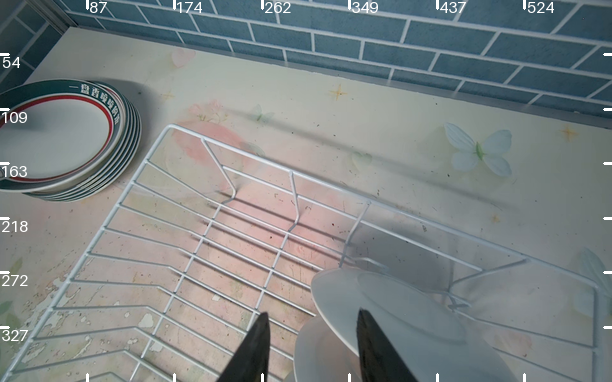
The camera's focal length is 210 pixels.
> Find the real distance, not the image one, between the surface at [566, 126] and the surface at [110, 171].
73.3 cm
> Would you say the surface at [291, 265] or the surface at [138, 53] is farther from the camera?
the surface at [138, 53]
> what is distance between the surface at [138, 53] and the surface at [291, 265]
53.7 cm
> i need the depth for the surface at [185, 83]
42.8 cm
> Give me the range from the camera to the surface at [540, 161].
33.6 cm
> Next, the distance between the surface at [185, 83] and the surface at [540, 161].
63.6 cm
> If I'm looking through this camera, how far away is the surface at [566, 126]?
35.1 cm
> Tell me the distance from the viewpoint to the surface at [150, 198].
35.8 cm
